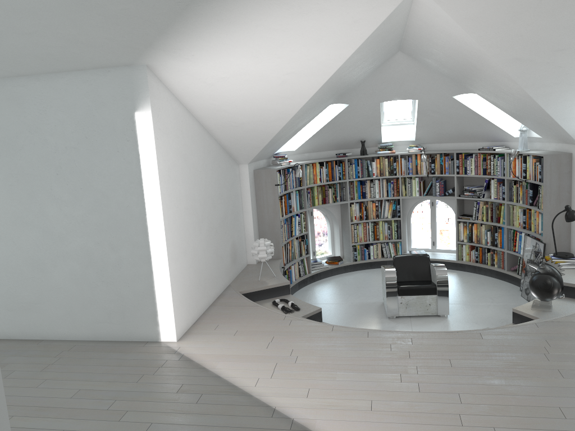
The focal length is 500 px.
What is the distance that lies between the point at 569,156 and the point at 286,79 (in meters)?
4.21

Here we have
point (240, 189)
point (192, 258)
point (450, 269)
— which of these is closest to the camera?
point (192, 258)

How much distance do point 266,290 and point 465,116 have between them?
4.10 m

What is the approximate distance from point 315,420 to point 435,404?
33.4 inches

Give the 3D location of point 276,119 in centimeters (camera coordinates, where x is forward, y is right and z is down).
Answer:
(557, -12, -90)

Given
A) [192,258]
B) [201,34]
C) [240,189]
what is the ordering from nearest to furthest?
[201,34], [192,258], [240,189]

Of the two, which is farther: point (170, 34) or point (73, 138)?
point (73, 138)

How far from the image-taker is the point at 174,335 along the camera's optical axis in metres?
4.81

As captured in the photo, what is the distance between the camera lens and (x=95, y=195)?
4717 mm

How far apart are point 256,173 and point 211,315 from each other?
2.59 m

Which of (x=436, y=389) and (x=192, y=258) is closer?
(x=436, y=389)

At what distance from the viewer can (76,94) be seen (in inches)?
180

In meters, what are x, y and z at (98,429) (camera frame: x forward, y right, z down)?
(3.46, -1.31, 1.59)

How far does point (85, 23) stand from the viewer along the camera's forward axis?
150 inches

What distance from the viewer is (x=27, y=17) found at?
3762mm

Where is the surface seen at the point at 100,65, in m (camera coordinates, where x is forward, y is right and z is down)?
(4.44, -1.66, -1.21)

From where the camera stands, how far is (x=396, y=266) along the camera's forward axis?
7.10 m

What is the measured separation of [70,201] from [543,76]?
15.0 feet

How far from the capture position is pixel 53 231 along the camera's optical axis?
4.87m

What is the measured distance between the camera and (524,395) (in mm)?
3501

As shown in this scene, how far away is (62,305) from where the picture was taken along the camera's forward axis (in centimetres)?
499

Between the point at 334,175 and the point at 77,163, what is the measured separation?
4.80m

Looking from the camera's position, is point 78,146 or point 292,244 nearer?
point 78,146
